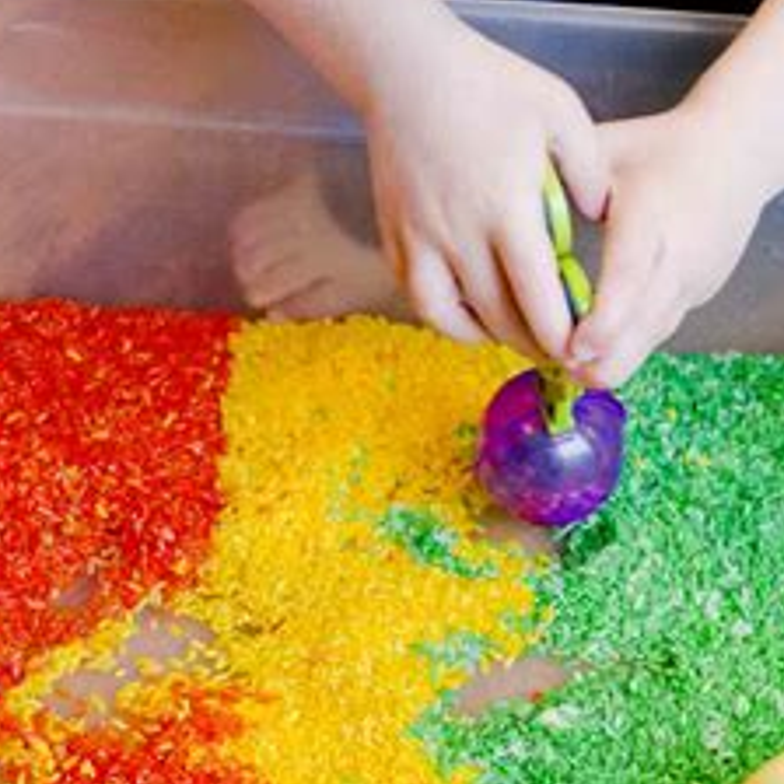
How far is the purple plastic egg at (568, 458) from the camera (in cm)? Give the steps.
Edge pixels: (535, 369), (535, 525)
Physical size ≈ 6.1 cm
Size in pixels = 525 - 369 = 156 px
Focal length ≈ 2060 px
Distance = focal length * physical size / size in pixels = 2060 * 6.1 / 156 = 80.6 cm
